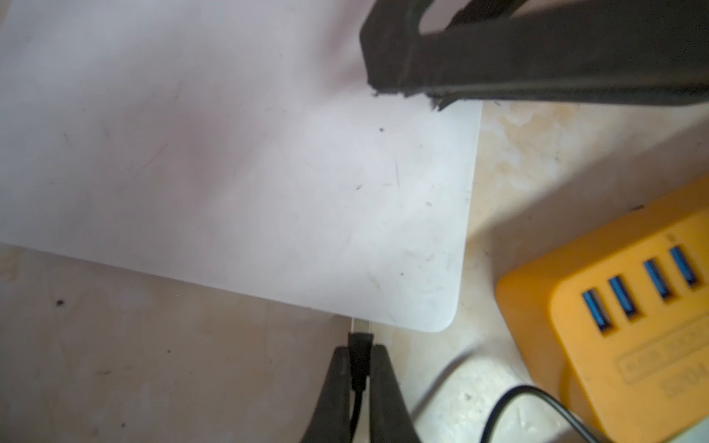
> Looking at the image, how far left or right of the fingertips is the white laptop at [229, 173] (cm)? No need to be exact.
Left by 5 cm
> In the hand cam, gripper up or down to aim squarely at the white laptop at [229, 173]?
Up
